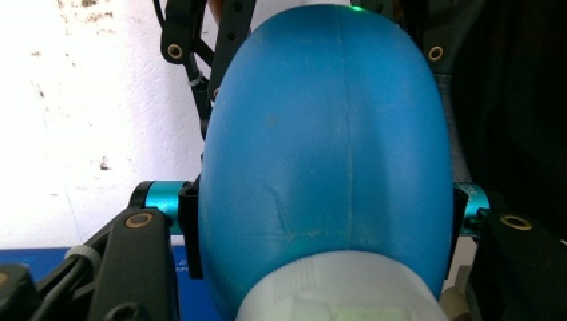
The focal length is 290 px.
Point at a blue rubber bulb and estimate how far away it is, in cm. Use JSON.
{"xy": [325, 175], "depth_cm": 6.0}
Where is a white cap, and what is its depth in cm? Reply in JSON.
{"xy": [343, 285], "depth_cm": 5.0}
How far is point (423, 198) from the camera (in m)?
0.062
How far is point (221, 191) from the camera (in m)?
0.066
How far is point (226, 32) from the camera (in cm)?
11.6
